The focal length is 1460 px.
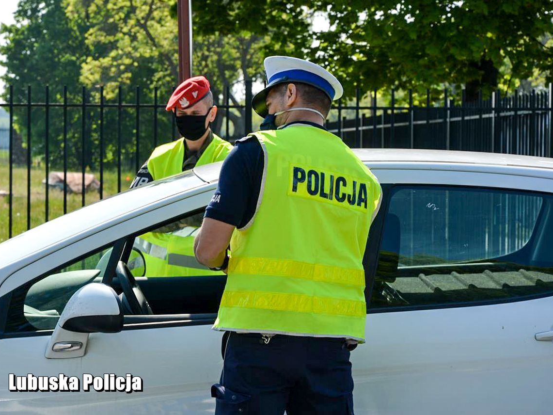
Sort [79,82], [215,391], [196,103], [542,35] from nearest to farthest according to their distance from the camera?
[215,391], [196,103], [542,35], [79,82]

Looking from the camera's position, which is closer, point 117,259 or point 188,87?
point 117,259

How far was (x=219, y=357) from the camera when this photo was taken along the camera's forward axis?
477cm

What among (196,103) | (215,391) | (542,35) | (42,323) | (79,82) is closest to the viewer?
(215,391)

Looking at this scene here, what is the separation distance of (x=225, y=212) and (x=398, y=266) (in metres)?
1.26

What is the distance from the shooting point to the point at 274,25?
2263 centimetres

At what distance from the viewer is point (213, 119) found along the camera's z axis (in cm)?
821

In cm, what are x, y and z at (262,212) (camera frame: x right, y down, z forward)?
(-4, 1, 414)

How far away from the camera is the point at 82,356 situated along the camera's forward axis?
185 inches

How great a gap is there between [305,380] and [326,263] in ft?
1.13

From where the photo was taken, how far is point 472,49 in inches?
707

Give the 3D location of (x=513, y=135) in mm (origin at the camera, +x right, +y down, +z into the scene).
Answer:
(2463, -743, 15206)

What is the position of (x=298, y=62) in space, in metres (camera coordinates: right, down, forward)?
(0.07, -0.44, 4.41)

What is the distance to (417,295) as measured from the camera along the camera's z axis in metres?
5.12

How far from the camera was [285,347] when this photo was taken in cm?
414

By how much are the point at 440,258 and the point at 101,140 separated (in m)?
8.01

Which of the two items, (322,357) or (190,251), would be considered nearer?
(322,357)

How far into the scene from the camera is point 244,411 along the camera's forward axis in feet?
13.3

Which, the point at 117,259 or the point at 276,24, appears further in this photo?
the point at 276,24

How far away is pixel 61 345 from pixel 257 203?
0.96m

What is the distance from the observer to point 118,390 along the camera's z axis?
472cm

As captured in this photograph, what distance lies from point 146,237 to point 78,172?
6252cm

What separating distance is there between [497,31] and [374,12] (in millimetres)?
1945
